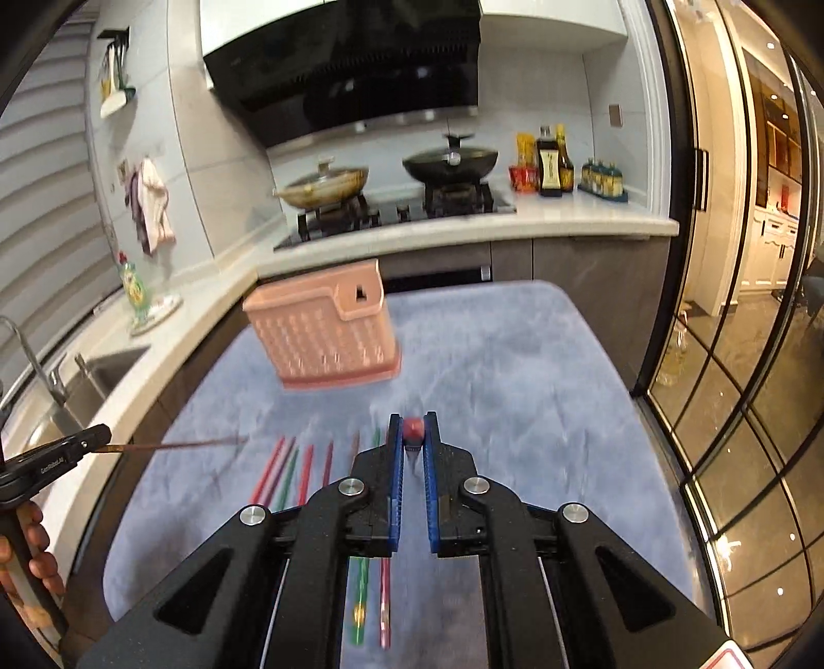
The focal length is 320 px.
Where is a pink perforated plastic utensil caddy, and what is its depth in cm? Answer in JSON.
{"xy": [322, 326], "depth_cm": 38.5}
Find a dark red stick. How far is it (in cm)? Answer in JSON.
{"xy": [307, 456], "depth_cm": 34.4}
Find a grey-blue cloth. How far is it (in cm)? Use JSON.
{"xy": [516, 377], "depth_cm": 38.9}
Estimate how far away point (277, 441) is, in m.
0.371
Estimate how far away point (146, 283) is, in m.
0.865
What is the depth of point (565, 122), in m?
1.014
